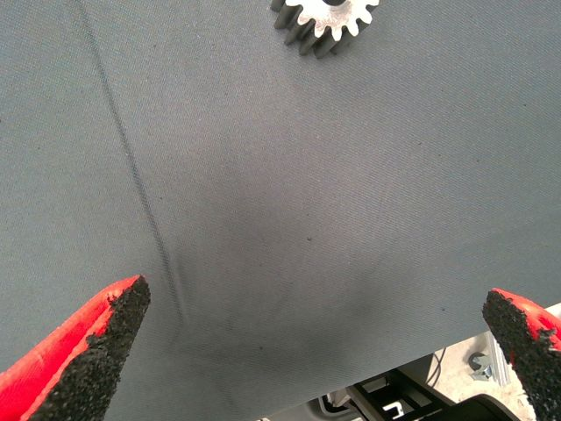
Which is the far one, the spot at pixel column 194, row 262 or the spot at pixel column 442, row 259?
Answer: spot at pixel column 442, row 259
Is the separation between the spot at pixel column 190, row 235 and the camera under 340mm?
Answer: yes
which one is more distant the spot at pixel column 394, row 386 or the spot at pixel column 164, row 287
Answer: spot at pixel column 394, row 386
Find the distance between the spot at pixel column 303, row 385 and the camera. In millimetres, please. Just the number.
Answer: 178
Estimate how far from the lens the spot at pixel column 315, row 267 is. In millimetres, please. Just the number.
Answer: 171
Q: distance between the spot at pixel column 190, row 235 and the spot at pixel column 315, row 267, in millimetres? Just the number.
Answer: 62
